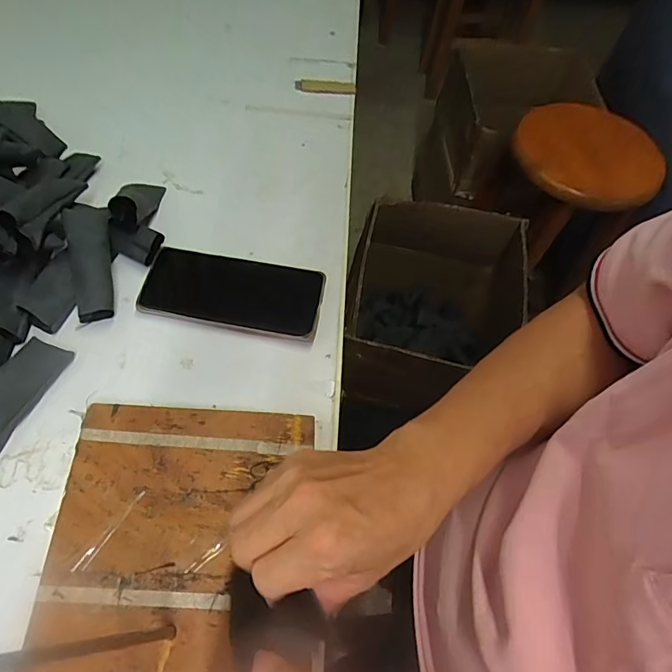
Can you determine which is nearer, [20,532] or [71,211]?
[20,532]

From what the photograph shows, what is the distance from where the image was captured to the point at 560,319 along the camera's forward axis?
331 mm

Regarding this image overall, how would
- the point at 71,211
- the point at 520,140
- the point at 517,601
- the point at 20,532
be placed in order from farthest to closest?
the point at 520,140
the point at 71,211
the point at 20,532
the point at 517,601

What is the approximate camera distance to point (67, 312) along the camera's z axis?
1.282 feet

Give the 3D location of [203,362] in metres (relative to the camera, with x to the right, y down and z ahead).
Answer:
(-0.115, 0.024, 0.386)

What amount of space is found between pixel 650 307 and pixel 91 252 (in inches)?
15.99

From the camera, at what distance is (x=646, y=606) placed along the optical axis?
0.200 metres

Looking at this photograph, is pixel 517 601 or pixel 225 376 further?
pixel 225 376

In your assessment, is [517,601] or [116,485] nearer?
[517,601]

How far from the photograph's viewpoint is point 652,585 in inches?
7.78

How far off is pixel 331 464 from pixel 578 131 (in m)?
0.907

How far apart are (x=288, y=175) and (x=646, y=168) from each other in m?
0.728

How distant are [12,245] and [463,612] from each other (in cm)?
43.0

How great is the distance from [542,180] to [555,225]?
89 millimetres

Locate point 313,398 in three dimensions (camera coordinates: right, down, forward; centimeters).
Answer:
(-2.0, 5.3, 38.3)

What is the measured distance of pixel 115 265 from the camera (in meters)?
0.433

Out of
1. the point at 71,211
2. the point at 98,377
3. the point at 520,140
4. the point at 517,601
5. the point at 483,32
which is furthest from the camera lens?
the point at 483,32

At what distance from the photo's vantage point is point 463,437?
0.859 ft

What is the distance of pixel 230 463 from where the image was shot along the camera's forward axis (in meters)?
0.332

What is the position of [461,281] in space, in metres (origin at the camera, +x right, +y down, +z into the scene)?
(0.270, -0.117, 1.076)

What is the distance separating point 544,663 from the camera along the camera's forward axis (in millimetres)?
235

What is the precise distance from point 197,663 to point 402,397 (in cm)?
58.4

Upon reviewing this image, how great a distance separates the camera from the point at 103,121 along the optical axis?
825 millimetres
